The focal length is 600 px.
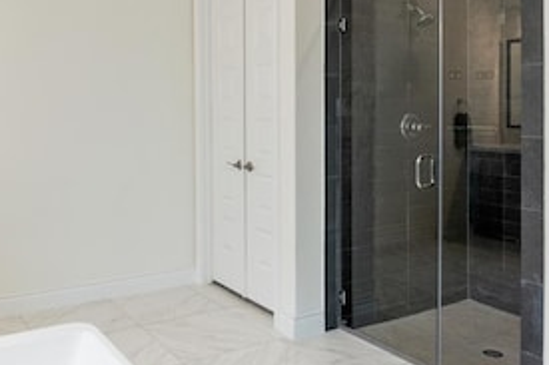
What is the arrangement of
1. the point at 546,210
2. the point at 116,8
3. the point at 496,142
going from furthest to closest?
the point at 116,8, the point at 496,142, the point at 546,210

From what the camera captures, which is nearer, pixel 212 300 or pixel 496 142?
pixel 496 142

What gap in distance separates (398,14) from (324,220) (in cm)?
122

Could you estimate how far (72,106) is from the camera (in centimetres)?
370

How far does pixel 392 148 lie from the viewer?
3411 millimetres

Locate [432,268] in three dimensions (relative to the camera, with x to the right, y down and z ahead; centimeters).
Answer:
(83, 44, 337)

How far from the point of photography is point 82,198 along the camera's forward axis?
3825 mm

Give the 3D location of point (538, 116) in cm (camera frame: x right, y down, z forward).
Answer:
(104, -28, 246)

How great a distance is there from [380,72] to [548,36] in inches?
43.8

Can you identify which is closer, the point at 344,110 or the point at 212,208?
the point at 344,110

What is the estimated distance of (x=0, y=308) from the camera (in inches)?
142

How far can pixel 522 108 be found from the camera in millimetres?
2555

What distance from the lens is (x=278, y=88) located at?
342 cm

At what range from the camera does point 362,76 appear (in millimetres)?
3445

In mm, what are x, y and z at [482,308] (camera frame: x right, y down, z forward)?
(1074, 637, 3360)

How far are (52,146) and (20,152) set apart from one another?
0.65 feet

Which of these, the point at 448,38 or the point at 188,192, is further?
the point at 188,192

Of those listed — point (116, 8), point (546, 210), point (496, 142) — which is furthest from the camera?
point (116, 8)

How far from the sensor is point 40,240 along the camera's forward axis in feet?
12.1

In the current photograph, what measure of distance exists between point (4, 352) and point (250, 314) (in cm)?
206

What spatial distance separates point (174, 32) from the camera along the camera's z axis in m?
4.03

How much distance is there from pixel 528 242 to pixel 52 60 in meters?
2.81

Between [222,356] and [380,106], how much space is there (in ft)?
5.25
